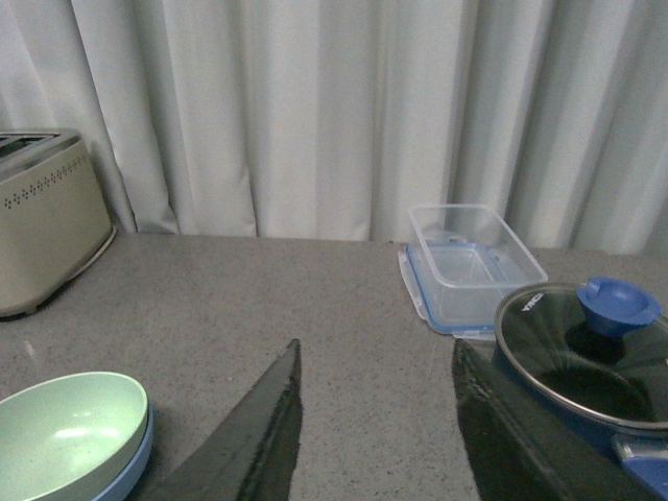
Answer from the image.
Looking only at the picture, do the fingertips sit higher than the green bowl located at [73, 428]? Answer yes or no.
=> Yes
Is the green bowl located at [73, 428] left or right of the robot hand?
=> Left
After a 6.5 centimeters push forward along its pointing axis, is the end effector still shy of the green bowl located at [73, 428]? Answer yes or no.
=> Yes
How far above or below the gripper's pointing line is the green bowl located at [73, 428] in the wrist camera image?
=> 24.3 centimeters down
